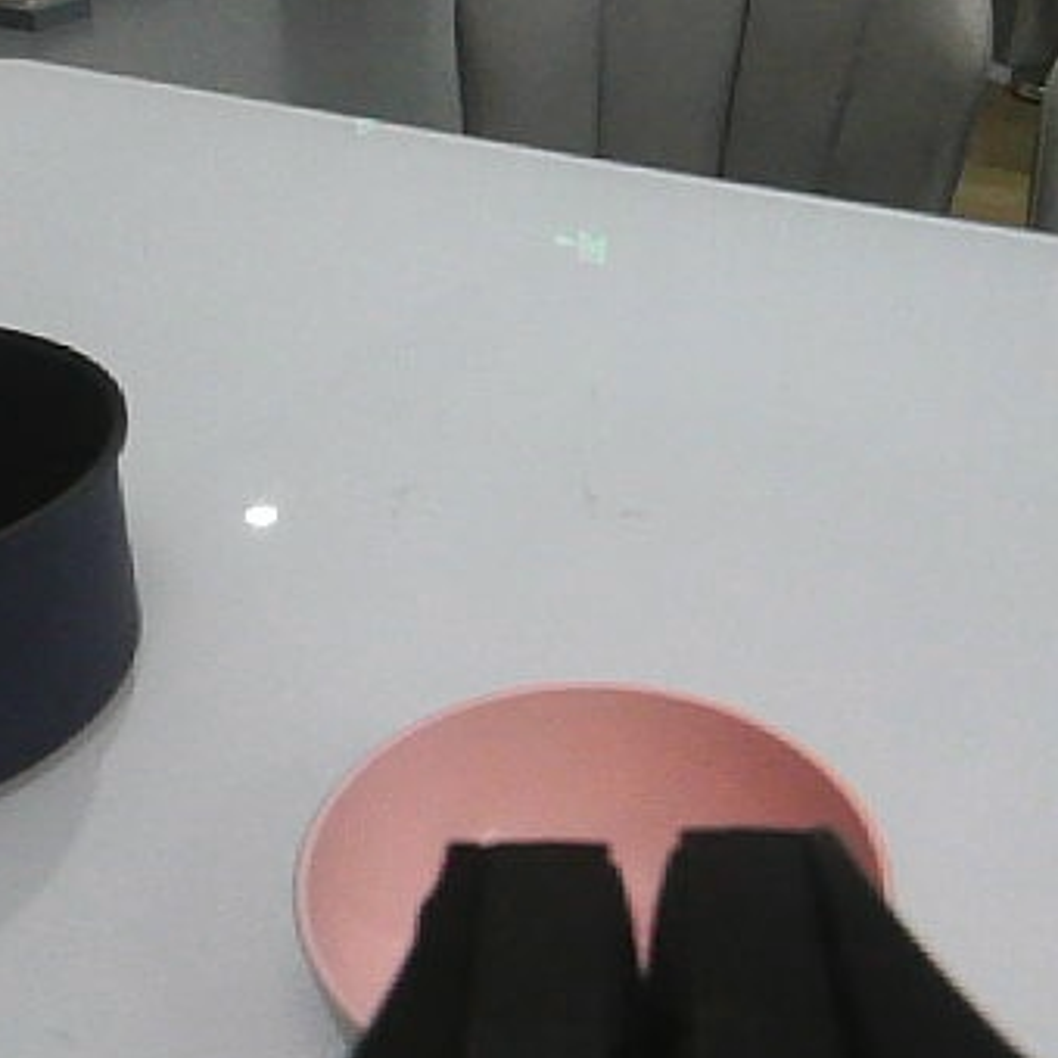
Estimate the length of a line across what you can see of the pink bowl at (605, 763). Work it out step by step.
Real size ≈ 13.2 cm
Edges: (296, 896), (810, 759)
Apparent size = √((810 - 296)² + (896 - 759)²) = 532 px
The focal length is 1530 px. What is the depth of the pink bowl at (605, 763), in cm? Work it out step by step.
Distance from the camera = focal length × real size / apparent size = 1530 × 13.2 / 532 = 38.0 cm
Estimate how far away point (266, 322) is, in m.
0.74
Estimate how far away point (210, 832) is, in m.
0.44
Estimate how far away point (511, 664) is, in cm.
50.8
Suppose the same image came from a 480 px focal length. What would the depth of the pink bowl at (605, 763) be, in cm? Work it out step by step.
Distance from the camera = focal length × real size / apparent size = 480 × 13.2 / 532 = 11.9 cm
